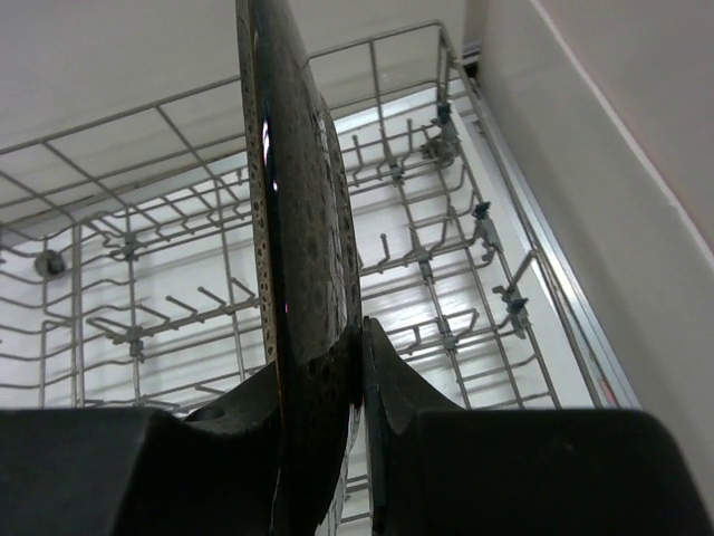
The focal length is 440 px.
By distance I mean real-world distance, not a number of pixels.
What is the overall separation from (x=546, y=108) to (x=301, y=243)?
416mm

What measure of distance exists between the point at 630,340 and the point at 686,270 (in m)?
0.114

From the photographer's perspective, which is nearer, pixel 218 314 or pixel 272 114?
pixel 272 114

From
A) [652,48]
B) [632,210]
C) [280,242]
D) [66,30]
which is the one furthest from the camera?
[66,30]

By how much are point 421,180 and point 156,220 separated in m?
0.318

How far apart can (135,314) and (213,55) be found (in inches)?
11.37

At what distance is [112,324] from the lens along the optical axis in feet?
1.577

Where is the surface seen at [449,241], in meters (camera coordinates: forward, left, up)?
(0.453, -0.092, 0.030)

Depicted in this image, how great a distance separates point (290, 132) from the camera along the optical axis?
0.097m

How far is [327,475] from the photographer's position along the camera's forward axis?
0.332ft

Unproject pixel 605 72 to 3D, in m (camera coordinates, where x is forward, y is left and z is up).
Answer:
(0.334, -0.188, 0.152)

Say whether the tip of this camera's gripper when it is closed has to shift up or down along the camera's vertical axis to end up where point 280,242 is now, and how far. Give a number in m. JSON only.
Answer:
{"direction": "up", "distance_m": 0.025}

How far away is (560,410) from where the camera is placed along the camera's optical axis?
0.034 metres

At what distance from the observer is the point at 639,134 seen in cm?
32.1

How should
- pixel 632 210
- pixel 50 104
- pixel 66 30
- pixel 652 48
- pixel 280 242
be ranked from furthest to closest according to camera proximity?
pixel 50 104
pixel 66 30
pixel 632 210
pixel 652 48
pixel 280 242

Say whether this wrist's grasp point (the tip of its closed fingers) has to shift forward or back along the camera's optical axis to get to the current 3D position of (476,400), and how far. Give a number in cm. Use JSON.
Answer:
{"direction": "forward", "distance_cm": 25.7}

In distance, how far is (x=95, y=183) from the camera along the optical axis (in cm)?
54.2

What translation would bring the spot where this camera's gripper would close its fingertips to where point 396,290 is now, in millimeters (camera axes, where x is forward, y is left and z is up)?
(300, -43, -1)

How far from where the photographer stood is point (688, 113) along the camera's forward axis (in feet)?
0.888

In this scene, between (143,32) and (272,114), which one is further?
(143,32)

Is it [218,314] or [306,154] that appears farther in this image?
[218,314]

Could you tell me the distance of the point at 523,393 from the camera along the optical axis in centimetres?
40.1

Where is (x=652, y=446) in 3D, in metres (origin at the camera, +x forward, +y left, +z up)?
(0.032, -0.021, -0.013)

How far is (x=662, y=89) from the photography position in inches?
11.24

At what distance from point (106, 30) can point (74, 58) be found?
0.046 meters

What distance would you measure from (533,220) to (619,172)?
0.137m

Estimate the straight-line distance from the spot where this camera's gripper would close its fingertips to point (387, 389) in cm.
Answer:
6.3
